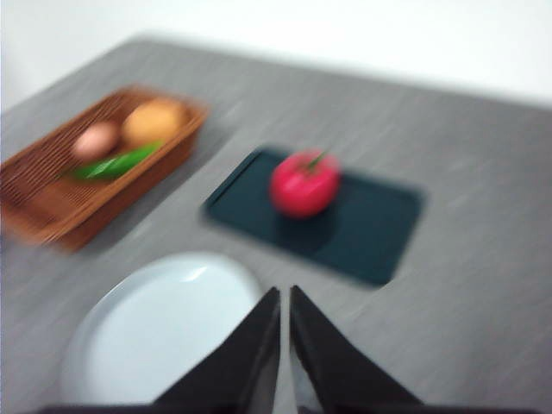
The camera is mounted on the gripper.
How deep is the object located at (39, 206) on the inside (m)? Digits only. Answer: 0.061
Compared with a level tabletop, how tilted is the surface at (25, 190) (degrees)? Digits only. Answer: 74
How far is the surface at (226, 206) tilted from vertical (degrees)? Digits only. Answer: 88
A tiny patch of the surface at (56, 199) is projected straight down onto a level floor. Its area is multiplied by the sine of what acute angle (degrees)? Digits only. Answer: 90
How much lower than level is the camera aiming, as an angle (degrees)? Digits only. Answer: 46
